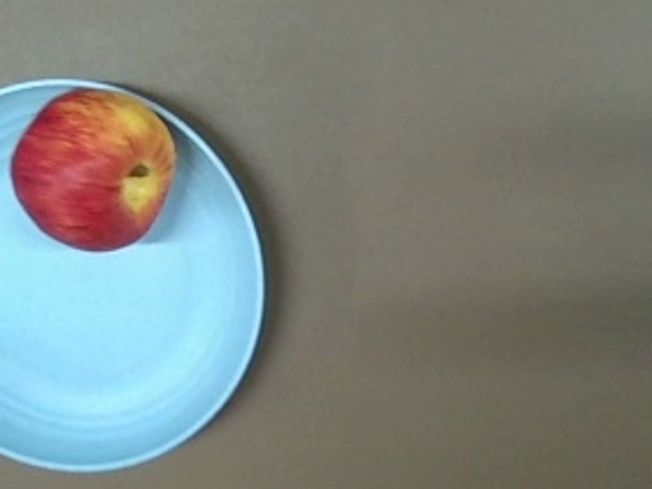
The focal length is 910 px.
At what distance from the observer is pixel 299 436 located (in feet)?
1.553

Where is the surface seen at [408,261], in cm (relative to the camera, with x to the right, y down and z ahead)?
(4.1, 0.9, 45.8)

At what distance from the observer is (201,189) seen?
44.9 cm

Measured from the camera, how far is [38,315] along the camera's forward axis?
465 millimetres

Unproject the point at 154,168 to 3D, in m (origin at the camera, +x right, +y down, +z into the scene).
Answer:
(-0.078, -0.034, 0.406)

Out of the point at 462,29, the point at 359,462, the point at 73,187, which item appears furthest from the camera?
the point at 359,462

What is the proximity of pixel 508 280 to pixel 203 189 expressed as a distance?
0.159m

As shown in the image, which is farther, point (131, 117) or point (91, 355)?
point (91, 355)

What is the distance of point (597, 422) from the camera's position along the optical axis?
465 mm

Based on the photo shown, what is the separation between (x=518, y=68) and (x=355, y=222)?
0.353 feet

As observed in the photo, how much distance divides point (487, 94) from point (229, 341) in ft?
0.577

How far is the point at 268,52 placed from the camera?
44.7 centimetres

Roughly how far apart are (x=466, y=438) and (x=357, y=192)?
140 millimetres

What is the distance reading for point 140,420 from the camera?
46.4 centimetres

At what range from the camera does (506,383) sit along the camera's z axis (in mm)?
464

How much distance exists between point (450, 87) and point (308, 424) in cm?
18.6

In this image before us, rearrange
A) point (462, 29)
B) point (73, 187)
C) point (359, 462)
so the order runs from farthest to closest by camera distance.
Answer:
point (359, 462), point (462, 29), point (73, 187)

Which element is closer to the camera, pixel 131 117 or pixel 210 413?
pixel 131 117

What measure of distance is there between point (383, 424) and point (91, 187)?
19.5 centimetres

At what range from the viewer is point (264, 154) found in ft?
1.488

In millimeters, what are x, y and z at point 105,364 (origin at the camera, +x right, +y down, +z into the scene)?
(-116, 63, 466)

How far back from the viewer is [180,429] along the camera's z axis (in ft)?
1.495

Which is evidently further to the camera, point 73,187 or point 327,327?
point 327,327
